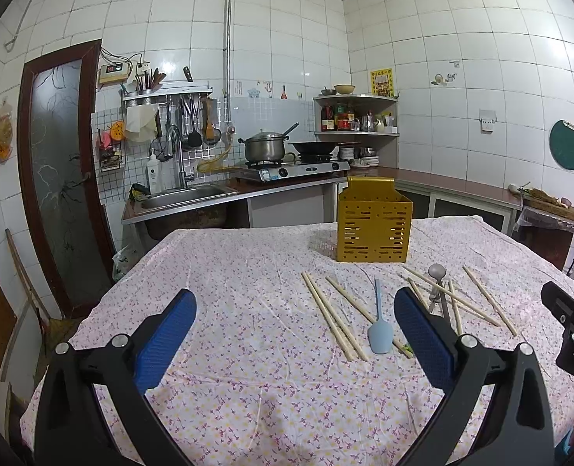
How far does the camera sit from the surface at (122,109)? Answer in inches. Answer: about 42.3 in
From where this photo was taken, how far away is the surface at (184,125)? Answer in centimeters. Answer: about 128.6 cm
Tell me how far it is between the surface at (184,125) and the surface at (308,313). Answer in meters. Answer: about 1.393 m
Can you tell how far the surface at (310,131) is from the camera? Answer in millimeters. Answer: about 1961 mm
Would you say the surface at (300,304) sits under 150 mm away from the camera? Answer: no
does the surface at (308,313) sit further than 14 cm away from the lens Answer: yes
